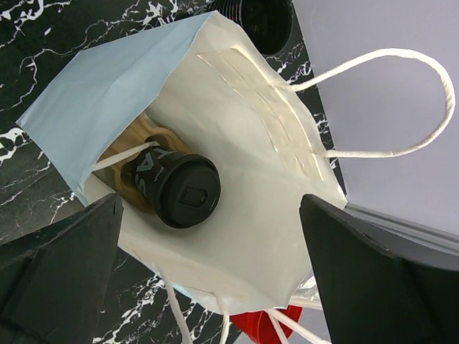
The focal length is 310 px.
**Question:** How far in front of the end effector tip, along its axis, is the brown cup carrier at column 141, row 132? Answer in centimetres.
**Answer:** Approximately 15.8 cm

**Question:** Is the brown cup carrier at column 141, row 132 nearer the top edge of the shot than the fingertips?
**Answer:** Yes

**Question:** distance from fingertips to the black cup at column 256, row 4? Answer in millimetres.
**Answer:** Approximately 338 mm

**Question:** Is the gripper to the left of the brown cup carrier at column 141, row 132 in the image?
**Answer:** No

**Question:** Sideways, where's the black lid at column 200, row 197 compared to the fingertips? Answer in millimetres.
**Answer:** Left by 11 mm

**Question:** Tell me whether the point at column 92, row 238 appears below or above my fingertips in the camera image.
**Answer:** Below

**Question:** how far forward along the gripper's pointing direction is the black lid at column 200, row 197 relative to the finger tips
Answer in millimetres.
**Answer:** Approximately 90 mm

